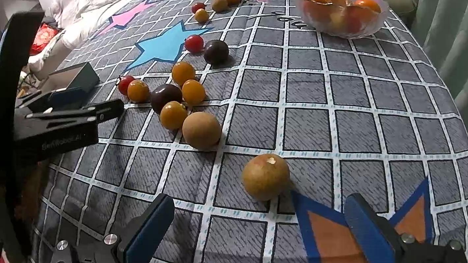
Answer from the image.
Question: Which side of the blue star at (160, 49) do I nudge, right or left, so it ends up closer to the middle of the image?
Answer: Left.

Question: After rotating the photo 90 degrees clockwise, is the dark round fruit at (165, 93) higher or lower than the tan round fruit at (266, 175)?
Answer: Higher.

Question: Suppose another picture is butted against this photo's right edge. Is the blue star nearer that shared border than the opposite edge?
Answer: No.

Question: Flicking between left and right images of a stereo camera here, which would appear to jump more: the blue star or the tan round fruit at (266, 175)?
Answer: The tan round fruit.

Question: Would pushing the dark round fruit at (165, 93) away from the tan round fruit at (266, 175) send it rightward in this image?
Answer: No.

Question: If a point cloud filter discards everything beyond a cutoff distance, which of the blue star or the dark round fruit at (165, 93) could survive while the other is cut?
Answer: The dark round fruit.

